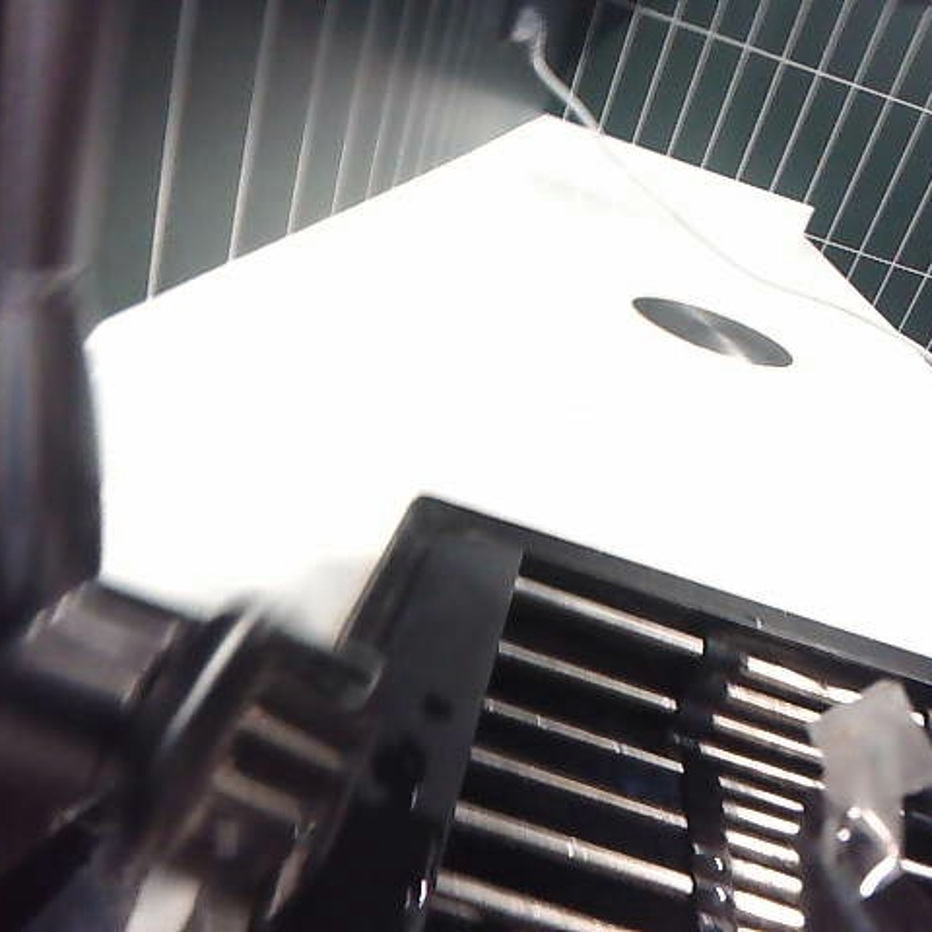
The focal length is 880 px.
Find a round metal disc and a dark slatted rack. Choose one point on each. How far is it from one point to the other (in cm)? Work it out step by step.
Round metal disc: pixel (709, 331), depth ≈ 86.5 cm
Dark slatted rack: pixel (729, 779), depth ≈ 39.0 cm
Difference across the image ≈ 28.3 cm
Depth difference = 86.5 − 39.0 = 47.5 cm
Straight-line distance = √(difference across the image² + depth difference²) = √(28.3² + 47.5²) = 55.3 cm
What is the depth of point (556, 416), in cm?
54.3
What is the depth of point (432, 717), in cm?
27.1
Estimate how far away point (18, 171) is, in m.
0.12
